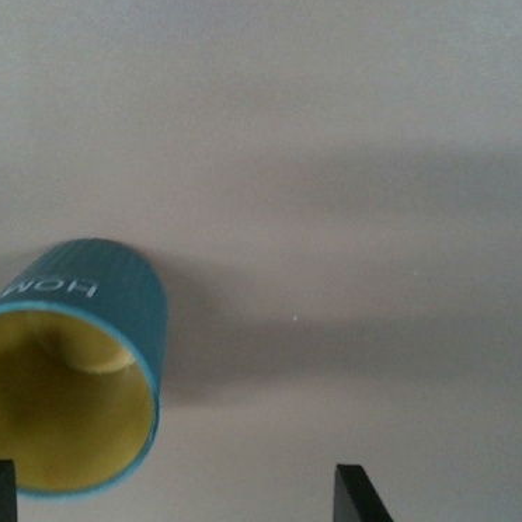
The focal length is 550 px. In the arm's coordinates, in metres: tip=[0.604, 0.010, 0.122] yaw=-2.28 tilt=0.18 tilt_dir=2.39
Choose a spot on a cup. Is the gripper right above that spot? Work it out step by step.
Cup: pixel (55, 379)
Spot straight below the gripper: (193, 323)
Gap right in the picture ≈ -0.071 m
Gap up in the picture ≈ -0.025 m
Picture right, in the arm's axes = (cos(yaw), sin(yaw)) = (cos(-2.28), sin(-2.28)) = (-0.651, -0.759)
Picture up, in the arm's axes = (-sin(yaw), cos(yaw)) = (0.759, -0.651)
Move = gap right × picture right + gap up × picture up = -0.071 × (-0.651, -0.759) + (-0.025) × (0.759, -0.651) = (0.027, 0.070) m
New position = tip + move = (0.604, 0.010) + (0.027, 0.070) = (0.631, 0.080) m
Length of the move = √(0.027² + 0.070²) = 0.075 m
Lined up (within 0.02 m)? 0.075 ≥ 0.02, so no
